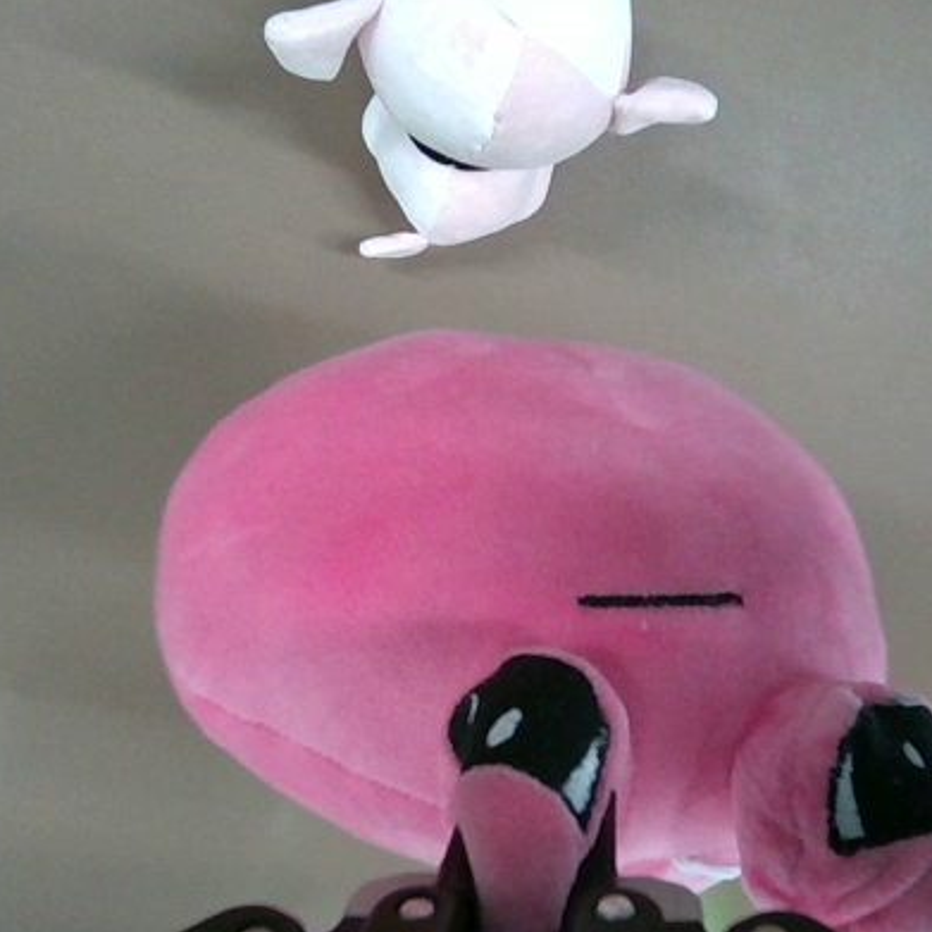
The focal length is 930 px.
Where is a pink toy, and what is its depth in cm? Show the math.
Location: (489, 585)
Edge pixels: (328, 817), (863, 561)
Size in pixels = sqrt((863 - 328)**2 + (817 - 561)**2) = 593 px
True size ~ 12.8 cm
Depth = focal length * true size / size in pixels = 930 * 12.8 / 593 = 20.1 cm
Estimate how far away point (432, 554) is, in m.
0.193
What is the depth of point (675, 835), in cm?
18.4
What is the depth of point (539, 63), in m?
0.327
